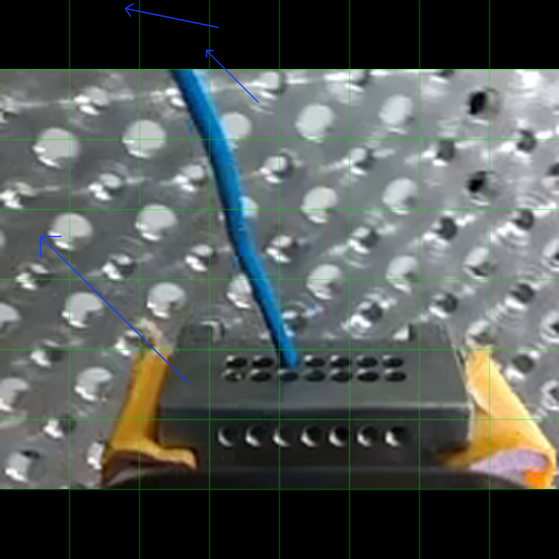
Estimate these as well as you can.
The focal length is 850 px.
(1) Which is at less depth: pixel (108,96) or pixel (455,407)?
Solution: Pixel (455,407).
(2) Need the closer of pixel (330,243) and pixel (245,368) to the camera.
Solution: Pixel (245,368).
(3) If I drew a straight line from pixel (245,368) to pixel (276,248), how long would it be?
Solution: 8.8 cm.
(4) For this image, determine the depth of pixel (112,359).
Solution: 21.4 cm.
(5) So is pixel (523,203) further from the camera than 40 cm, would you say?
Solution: No.
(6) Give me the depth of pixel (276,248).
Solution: 20.9 cm.
